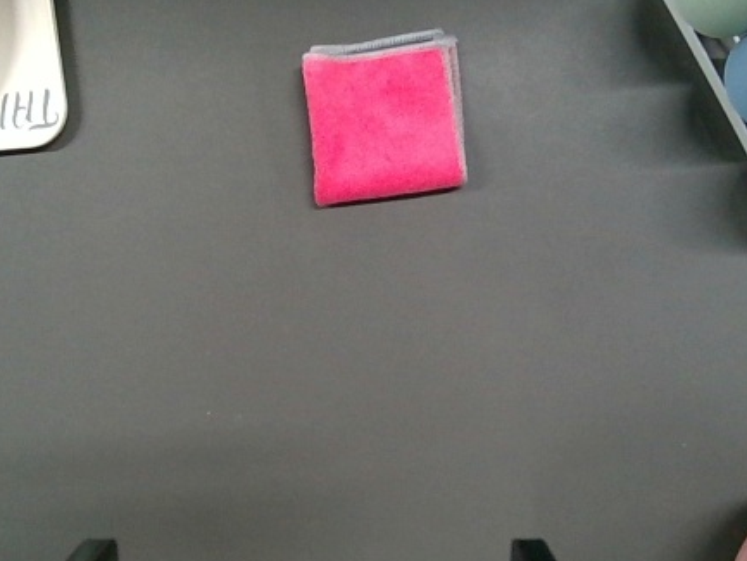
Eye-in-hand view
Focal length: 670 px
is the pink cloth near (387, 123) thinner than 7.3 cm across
nope
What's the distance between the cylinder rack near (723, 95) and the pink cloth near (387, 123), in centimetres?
25.4 cm
